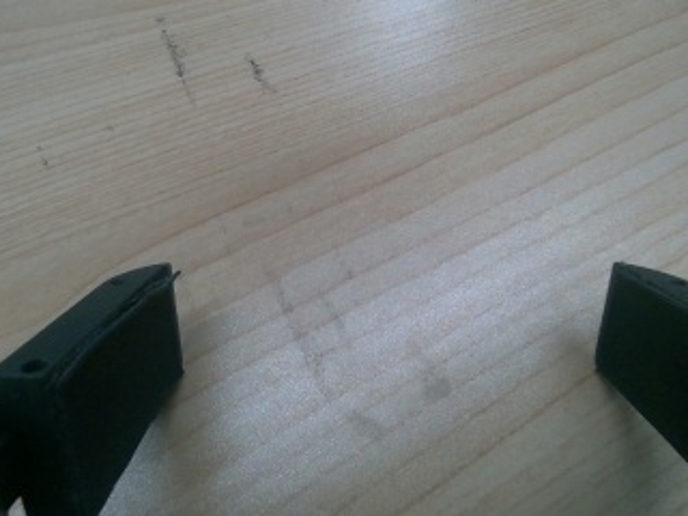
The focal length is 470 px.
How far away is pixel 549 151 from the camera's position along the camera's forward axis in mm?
125

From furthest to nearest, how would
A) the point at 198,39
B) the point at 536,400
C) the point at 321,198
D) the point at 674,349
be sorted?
the point at 198,39, the point at 321,198, the point at 536,400, the point at 674,349

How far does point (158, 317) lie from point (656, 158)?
12.9 centimetres

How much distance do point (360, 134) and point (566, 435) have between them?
0.09 m

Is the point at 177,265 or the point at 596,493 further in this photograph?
the point at 177,265

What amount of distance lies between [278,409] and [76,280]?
0.06 m

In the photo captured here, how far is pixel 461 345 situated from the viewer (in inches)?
3.98

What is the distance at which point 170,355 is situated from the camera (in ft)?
0.28

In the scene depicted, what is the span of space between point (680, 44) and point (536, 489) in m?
0.14

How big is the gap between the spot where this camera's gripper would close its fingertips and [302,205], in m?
0.03

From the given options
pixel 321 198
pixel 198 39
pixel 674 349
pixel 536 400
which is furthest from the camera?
pixel 198 39

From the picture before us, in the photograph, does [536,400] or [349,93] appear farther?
[349,93]

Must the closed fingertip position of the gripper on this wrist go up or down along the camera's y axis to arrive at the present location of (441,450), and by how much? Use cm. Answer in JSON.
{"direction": "down", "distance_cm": 3.0}

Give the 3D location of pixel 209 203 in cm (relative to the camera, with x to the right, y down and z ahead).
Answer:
(-3.4, -1.4, 11.8)

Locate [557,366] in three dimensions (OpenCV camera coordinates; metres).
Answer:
(0.045, 0.023, 0.099)

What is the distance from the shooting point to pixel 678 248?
0.11 metres

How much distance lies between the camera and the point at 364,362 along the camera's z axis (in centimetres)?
9.9

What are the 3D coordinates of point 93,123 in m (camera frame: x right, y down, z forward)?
(-0.071, -0.038, 0.130)

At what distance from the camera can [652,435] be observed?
0.09 meters

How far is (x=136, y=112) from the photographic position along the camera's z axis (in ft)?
0.43

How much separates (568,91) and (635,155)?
0.03 meters

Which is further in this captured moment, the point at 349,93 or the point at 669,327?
the point at 349,93

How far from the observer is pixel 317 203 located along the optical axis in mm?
118

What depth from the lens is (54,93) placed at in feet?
0.44

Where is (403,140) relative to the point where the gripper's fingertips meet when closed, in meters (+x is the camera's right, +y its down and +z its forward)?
(0.008, -0.039, 0.013)

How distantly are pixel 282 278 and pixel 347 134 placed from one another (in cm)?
4.6

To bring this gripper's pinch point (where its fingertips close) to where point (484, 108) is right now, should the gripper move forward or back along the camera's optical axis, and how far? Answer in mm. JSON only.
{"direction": "forward", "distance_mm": 18}
